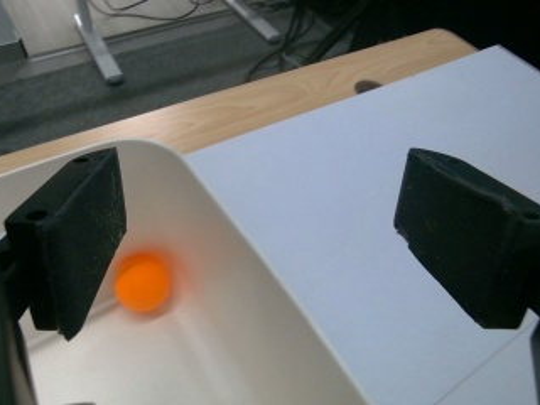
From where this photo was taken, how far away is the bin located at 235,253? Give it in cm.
17.9cm

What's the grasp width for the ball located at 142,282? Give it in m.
0.038m

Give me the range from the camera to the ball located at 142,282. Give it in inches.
10.5in

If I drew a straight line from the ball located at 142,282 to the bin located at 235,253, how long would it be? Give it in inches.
4.5in

